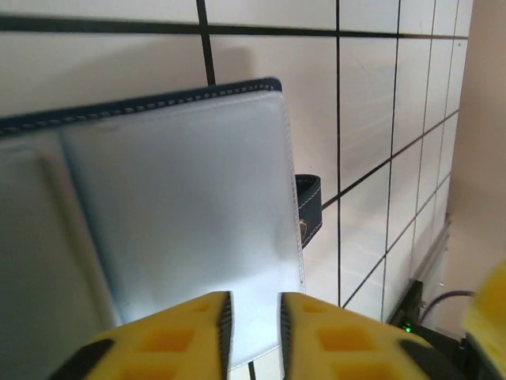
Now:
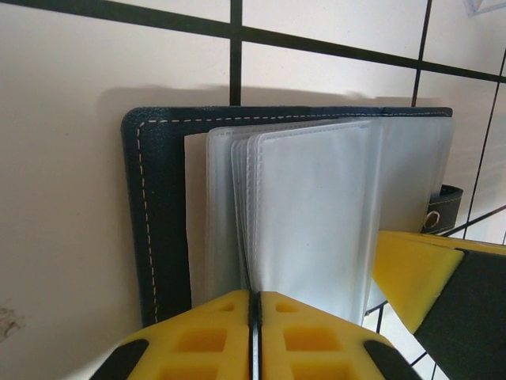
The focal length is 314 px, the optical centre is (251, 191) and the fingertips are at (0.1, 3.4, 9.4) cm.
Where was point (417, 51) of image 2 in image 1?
[193, 12]
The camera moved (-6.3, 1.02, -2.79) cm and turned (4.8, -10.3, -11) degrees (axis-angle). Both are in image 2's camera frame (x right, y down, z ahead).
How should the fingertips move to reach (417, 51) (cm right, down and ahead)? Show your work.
Match in image 1: (193, 12)
Lens distortion: small
Corrected for the turn = (193, 12) rotated by (-4.8, 10.3, 11) degrees = (282, 44)
Disparity in x = 282 - 417 = -135 px
Pixels from centre = 282 - 251 = 31 px
Depth = (focal length × move right - pixels from centre × move ahead) / disparity = (314 × (-6.3) - 31 × (-2.79)) / (-135) = (-1978.2 - (-86.49)) / (-135) = -1891.71 / (-135) = 14.0 cm
Right of the camera ≈ 7.5 cm
Down from the camera ≈ -6.4 cm
From the fingertips = (right, down, depth) - fingertips = (7.5, -6.4, 14.0) - (0.1, 3.4, 9.4) = (7.4, -9.8, 4.6) cm
Between the fingers? no
